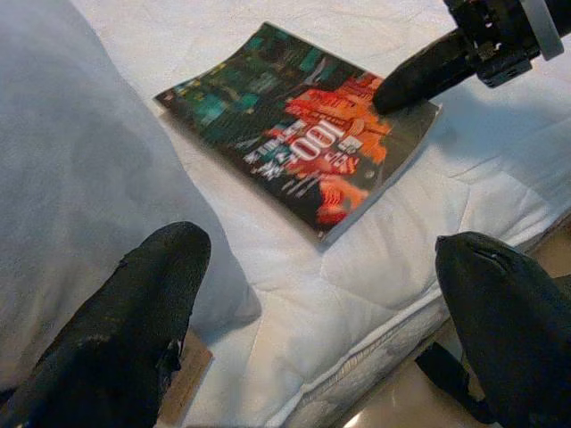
> What's the distance from my viewpoint to pixel (389, 27) in cm? Reply in plain English.
Roughly 41 centimeters from the viewpoint.
> Looking at this photo, is pixel (484, 126) or pixel (93, 137) farther from where the picture was taken? Reply in plain English.
The farther one is pixel (484, 126).
> Pixel (123, 209) or pixel (293, 336), farther from camera? Reply in plain English.
Pixel (293, 336) is the more distant one.
